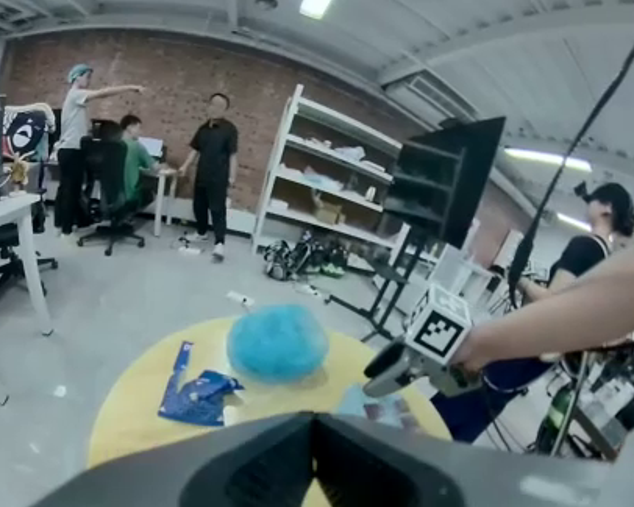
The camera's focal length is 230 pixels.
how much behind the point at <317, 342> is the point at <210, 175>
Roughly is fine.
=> ~1.8 m
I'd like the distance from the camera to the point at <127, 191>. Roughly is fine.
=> ~1.8 m
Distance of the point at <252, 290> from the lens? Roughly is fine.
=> ~2.0 m
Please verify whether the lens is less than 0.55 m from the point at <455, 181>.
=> No
